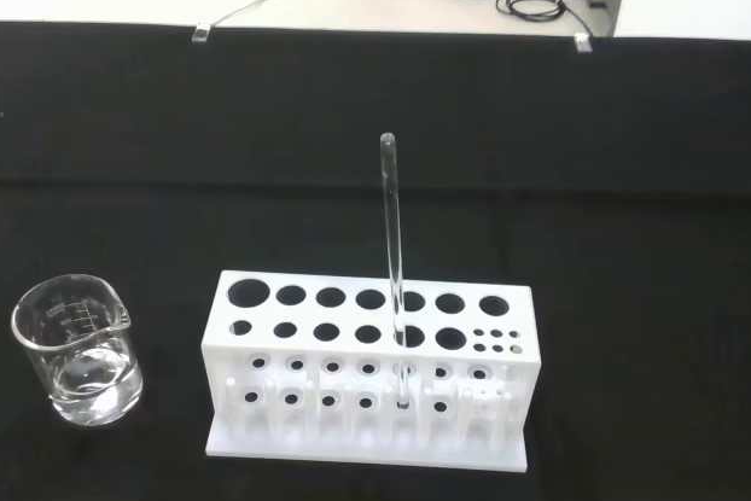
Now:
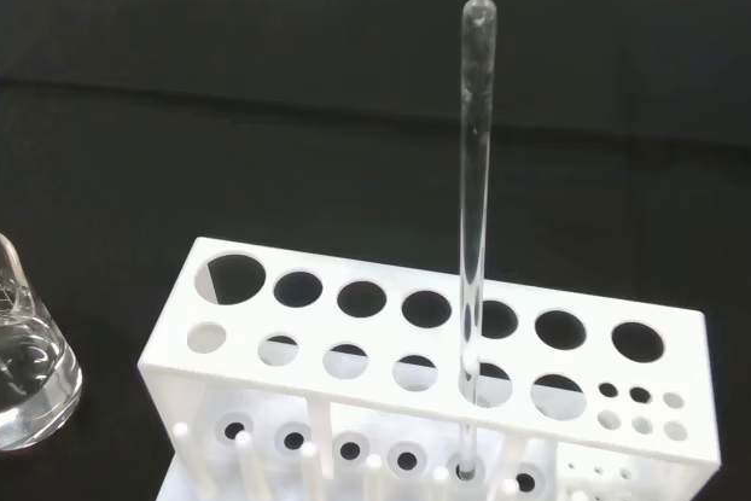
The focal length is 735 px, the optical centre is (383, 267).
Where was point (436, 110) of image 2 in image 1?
[359, 180]
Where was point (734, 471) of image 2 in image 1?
[568, 388]
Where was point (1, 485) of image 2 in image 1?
[101, 447]
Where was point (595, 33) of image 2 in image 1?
[465, 117]
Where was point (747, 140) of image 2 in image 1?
[571, 185]
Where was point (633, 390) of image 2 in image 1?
[492, 331]
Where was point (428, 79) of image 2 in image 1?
[350, 158]
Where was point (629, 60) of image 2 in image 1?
[490, 136]
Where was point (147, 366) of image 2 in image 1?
[207, 346]
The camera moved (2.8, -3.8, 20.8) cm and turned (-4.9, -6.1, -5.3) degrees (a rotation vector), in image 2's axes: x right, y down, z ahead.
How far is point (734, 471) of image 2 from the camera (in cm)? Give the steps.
In image 1: (568, 388)
Lens distortion: small
Without the rotation = (568, 388) rotated by (4.9, 6.1, 5.3) degrees = (642, 348)
Parallax in y = 348 - 471 = -123 px
Pixels from centre = 348 - 267 = 81 px
Depth = (focal length * move down - pixels from centre * move ahead) / parallax = (735 * (-3.8) - 81 * 20.8) / (-123) = (-2793 - 1684.8) / (-123) = -4477.8 / (-123) = 36.4 cm
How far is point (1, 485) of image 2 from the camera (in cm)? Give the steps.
In image 1: (101, 447)
Lens distortion: small
Without the rotation = (101, 447) rotated by (4.9, 6.1, 5.3) degrees = (179, 355)
Parallax in x = 179 - 1 = 178 px
Pixels from centre = 179 - 383 = -204 px
Depth = (focal length * move right - pixels from centre * move ahead) / parallax = (735 * 2.8 - (-204) * 20.8) / 178 = (2058 - (-4243.2)) / 178 = 6301.2 / 178 = 35.4 cm
